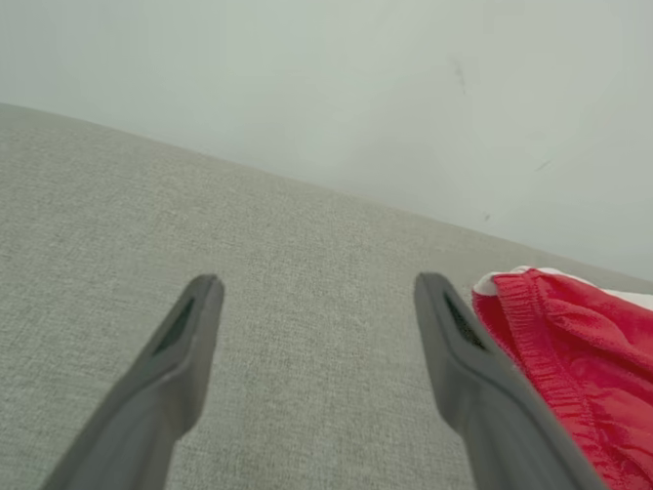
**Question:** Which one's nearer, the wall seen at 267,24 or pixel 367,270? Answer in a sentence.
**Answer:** Weighing the wall seen at 267,24 against pixel 367,270 for camera distance, the nearer is pixel 367,270.

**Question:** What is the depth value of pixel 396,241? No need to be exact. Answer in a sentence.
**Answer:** Pixel 396,241 sits 35 cm from the camera.

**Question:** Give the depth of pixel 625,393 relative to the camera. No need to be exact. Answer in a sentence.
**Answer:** Relative to the camera, pixel 625,393 sits at a depth of 22 cm.

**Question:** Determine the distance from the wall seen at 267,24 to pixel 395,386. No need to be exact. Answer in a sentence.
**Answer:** The wall seen at 267,24 and pixel 395,386 are 48 cm apart.

